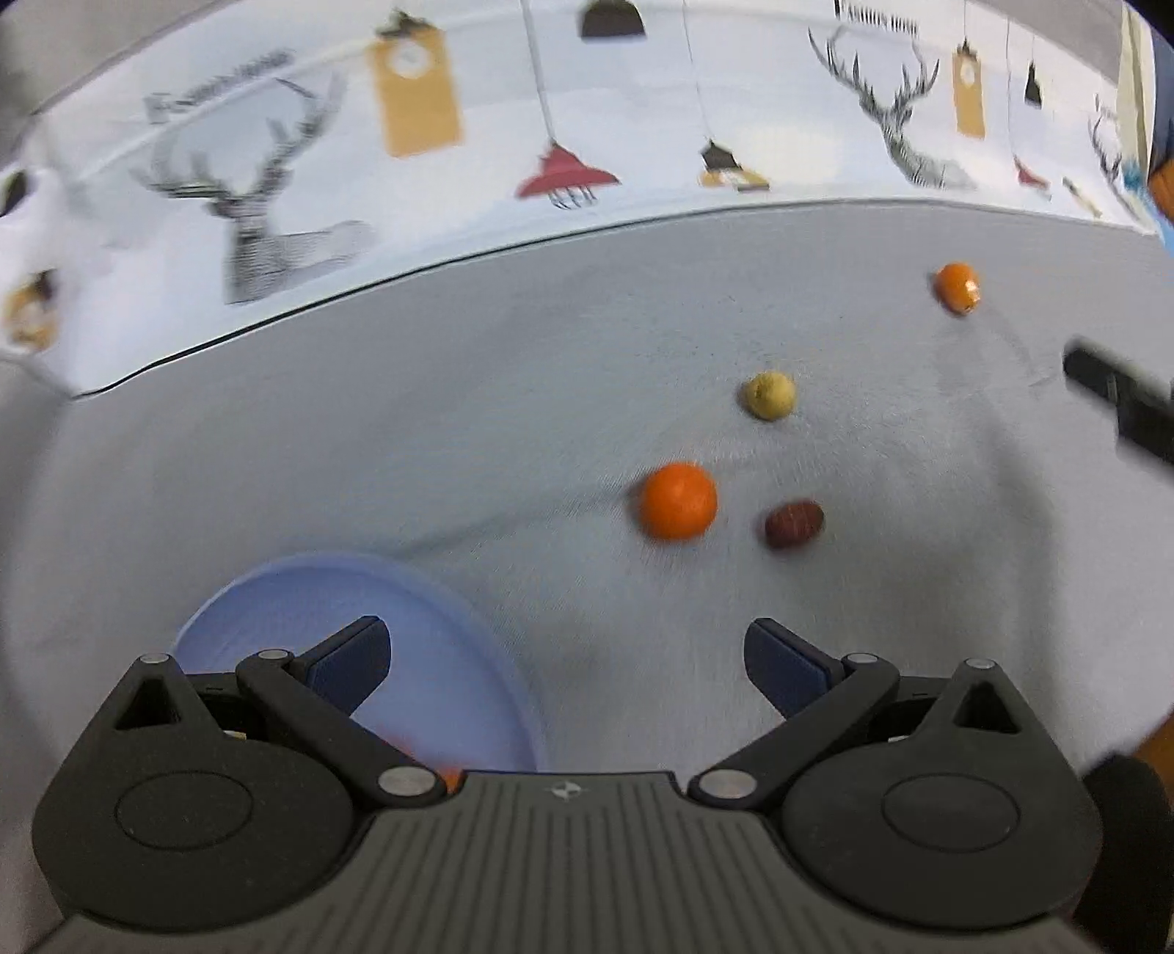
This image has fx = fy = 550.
Who's farther from the camera here, the light blue plate or the yellow fruit at <768, 395>? Tell me briefly.
The yellow fruit lies farther out.
Estimate depth: the small orange fruit at <679, 501>. Roughly is fine. Tell me briefly.
Looks like 9 inches.
Let me know whether the small orange fruit at <679, 501> exceeds 0.7 inches in width.
Yes.
